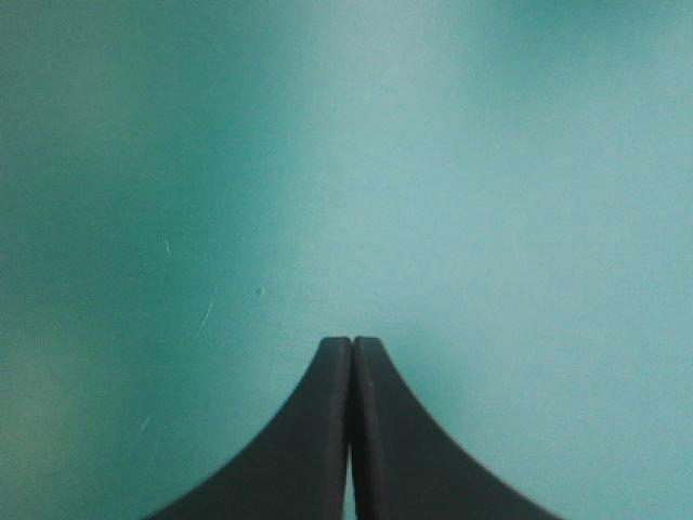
Q: Check: the point at (488,482) nearer than 1.5 inches to camera? Answer yes or no.
A: No
Q: What depth does the camera see the point at (303,317) at in inches? Round it.
A: The distance from the camera to the point at (303,317) is 14 inches.
Q: Looking at this photo, what's the depth of the point at (25,456) in inches? Round it.
A: The range from the camera to the point at (25,456) is 14 inches.
Q: Need to know the nearer one: the point at (190,125) or the point at (635,467).
A: Of the point at (190,125) and the point at (635,467), the lower depth value goes to the point at (635,467).
Q: From this vantage point, how far off is the point at (419,176) in inches? Round it.
A: The range from the camera to the point at (419,176) is 15 inches.
